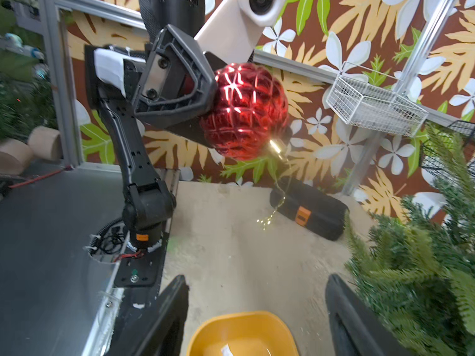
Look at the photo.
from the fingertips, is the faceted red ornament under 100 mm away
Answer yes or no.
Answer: yes
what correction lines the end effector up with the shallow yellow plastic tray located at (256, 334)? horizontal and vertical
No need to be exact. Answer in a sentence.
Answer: Aiming the tool tip at the shallow yellow plastic tray without moving forward requires 2 mm left and 329 mm down.
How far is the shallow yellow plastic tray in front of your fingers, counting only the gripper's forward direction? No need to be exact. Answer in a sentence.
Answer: Along where the gripper points, the separation between its tips and the shallow yellow plastic tray is 150 mm.
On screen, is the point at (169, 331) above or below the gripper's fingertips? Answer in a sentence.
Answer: In the image, the point at (169, 331) is below the gripper's fingertips.
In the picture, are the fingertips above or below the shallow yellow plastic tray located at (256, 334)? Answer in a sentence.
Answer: The fingertips appear above the shallow yellow plastic tray located at (256, 334) in the picture.
